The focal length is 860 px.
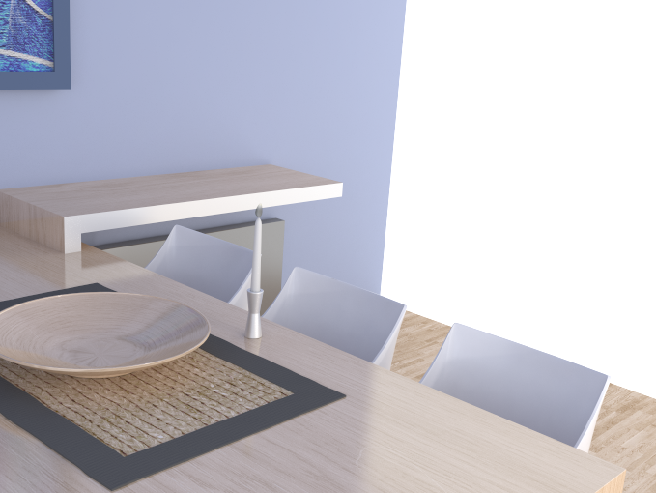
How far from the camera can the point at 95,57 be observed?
3230mm

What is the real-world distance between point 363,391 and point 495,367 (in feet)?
1.37

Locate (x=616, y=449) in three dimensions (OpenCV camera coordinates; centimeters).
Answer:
(112, 79, 325)

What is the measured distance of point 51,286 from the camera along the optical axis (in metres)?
2.48

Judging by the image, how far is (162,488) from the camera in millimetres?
1482

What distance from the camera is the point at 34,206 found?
289 cm

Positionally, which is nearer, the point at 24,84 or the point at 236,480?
the point at 236,480

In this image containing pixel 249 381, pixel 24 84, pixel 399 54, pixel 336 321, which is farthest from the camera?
pixel 399 54

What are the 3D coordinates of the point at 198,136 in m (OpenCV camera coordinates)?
(-0.54, -0.46, 3.65)

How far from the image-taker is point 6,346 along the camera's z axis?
1887mm

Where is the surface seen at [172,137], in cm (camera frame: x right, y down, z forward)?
(-64, -44, 356)

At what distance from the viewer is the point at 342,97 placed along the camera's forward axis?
4229mm

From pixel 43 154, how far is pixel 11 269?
70 cm

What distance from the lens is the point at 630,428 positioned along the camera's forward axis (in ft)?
11.3

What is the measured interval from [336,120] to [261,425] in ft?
8.87

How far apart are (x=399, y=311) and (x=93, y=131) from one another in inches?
62.2

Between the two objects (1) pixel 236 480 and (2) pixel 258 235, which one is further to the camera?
(2) pixel 258 235

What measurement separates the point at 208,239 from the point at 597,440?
1.71m

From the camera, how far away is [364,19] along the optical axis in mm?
4216

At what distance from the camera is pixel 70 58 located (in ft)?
10.1

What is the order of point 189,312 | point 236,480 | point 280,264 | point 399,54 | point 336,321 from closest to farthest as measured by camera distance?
1. point 236,480
2. point 189,312
3. point 336,321
4. point 280,264
5. point 399,54

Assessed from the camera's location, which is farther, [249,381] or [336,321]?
[336,321]

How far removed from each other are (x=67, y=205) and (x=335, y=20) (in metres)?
1.74
